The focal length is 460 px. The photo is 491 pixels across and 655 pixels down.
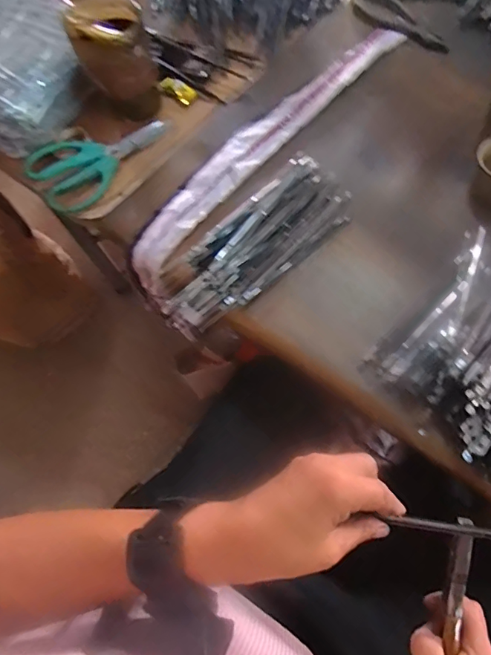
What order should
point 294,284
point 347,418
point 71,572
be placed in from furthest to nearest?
point 347,418 > point 294,284 > point 71,572

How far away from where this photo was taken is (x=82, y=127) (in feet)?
2.215

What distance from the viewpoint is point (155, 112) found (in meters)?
0.686

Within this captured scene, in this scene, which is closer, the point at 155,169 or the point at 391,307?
the point at 391,307

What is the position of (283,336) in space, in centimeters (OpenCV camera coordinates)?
(4.5, 1.2, 49.4)

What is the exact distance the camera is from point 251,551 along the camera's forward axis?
0.854 feet

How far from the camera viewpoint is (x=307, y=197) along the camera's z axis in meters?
0.545

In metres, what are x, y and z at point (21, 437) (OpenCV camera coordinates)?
(-0.547, 0.290, 1.236)

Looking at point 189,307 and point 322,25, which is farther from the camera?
point 322,25

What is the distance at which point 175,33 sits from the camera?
29.11 inches

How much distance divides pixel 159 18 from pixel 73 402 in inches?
33.36

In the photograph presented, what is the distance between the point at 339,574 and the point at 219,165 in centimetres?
54.6

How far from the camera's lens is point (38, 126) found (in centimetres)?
61.6

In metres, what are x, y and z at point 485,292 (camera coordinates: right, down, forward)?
(0.240, -0.034, 0.432)

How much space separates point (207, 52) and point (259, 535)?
679 mm

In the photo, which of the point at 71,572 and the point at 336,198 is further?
the point at 336,198

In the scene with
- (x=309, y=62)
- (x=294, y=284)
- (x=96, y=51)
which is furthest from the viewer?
(x=309, y=62)

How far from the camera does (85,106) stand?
0.665 metres

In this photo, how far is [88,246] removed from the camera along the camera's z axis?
3.982ft

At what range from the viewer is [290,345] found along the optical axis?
0.489m

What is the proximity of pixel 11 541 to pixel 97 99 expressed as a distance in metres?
0.557

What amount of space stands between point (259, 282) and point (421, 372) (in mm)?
200

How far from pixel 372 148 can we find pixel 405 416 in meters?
0.346
